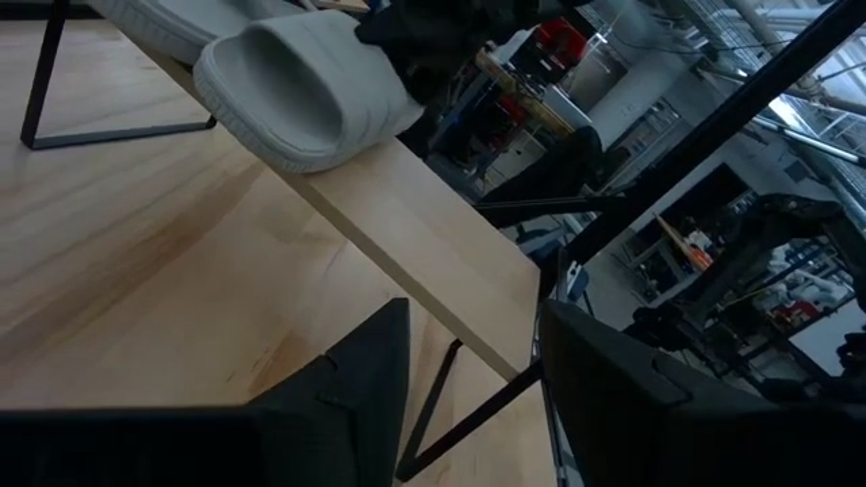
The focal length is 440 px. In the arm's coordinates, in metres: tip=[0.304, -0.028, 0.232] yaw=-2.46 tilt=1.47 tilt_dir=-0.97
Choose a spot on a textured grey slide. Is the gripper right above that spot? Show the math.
Textured grey slide: at (302, 89)
Spot straight below the gripper: below the picture
Error right in the picture ≈ -0.090 m
Error up in the picture ≈ 0.194 m
Picture right, in the arm's axes = (cos(yaw), sin(yaw)) = (cos(-2.46), sin(-2.46)) = (-0.777, -0.630)
Picture up, in the arm's axes = (-sin(yaw), cos(yaw)) = (0.630, -0.777)
Move = error right × picture right + error up × picture up = -0.090 × (-0.777, -0.630) + 0.194 × (0.630, -0.777) = (0.192, -0.094) m
New position = tip + move = (0.304, -0.028) + (0.192, -0.094) = (0.496, -0.122) m
Length of the move = √(0.192² + (-0.094)²) = 0.214 m
Lined up (within 0.02 m)? 0.214 ≥ 0.02, so no
